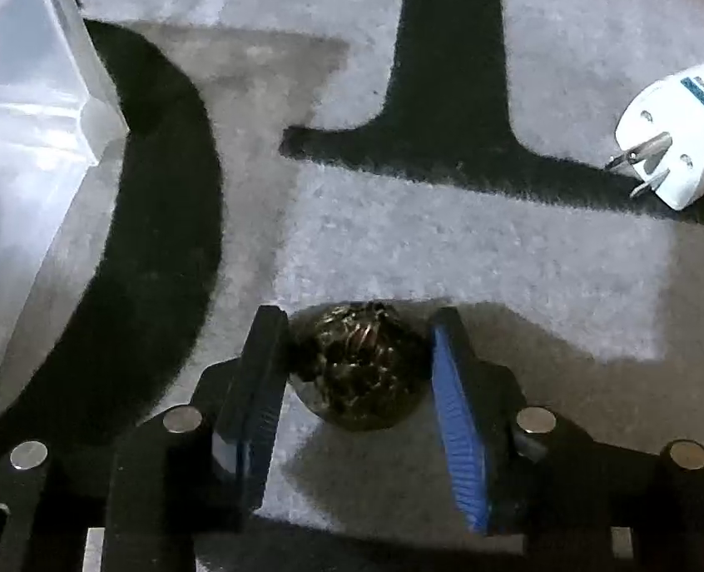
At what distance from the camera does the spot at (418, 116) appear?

I'd estimate 15.7 cm.

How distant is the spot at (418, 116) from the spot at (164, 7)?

roughly 11.9 cm

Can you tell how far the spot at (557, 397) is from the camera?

12.2 cm from the camera.

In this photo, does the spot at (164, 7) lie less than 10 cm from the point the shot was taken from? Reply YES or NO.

NO.

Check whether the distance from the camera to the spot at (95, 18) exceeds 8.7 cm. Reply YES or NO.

YES.

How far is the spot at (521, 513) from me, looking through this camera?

Roughly 6.8 cm.

